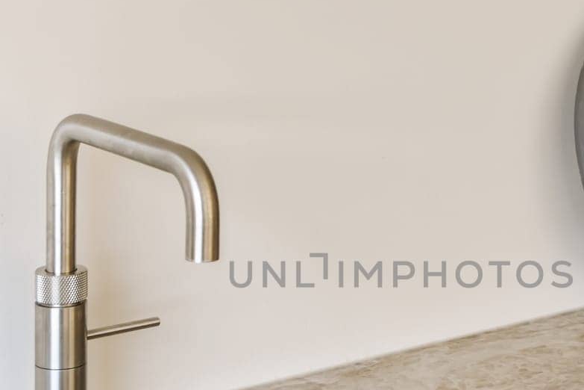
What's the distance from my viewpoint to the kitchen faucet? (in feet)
6 feet
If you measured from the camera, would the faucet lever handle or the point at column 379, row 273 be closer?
The faucet lever handle
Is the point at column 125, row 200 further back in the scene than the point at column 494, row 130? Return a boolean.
False
